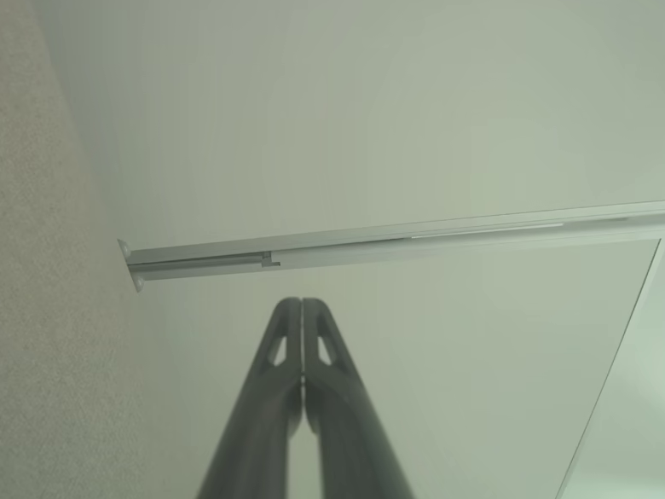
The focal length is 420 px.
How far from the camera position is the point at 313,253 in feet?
2.531

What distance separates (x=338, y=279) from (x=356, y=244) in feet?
0.248

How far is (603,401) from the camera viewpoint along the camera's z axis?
0.999 metres

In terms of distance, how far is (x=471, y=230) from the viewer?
77.6cm

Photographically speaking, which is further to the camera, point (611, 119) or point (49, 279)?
point (611, 119)

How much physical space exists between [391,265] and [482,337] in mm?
270

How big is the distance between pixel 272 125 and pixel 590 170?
55.0cm

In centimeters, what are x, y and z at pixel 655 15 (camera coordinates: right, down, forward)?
(47.6, -34.5, 64.5)

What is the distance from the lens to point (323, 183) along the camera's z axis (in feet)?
2.312

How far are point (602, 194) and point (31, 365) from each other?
0.874 meters

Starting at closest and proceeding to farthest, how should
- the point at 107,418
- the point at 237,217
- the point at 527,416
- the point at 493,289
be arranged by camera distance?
the point at 107,418 → the point at 237,217 → the point at 493,289 → the point at 527,416

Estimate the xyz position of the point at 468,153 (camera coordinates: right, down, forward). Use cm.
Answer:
(22.3, -15.6, 70.9)

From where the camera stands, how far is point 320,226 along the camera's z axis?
744 millimetres

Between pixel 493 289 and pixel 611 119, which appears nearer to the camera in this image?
pixel 611 119

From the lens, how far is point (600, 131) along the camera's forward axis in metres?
0.721

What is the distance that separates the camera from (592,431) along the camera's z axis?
1.048 meters

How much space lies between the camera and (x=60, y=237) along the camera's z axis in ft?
0.904

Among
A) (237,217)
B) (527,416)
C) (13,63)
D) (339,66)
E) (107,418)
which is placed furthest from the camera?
(527,416)

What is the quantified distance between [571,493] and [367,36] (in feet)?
4.290

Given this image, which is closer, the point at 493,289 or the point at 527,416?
the point at 493,289

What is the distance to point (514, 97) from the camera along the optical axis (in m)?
0.676

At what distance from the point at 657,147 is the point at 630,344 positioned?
0.437 meters

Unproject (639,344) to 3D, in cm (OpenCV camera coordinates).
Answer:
(68.2, 21.1, 93.1)
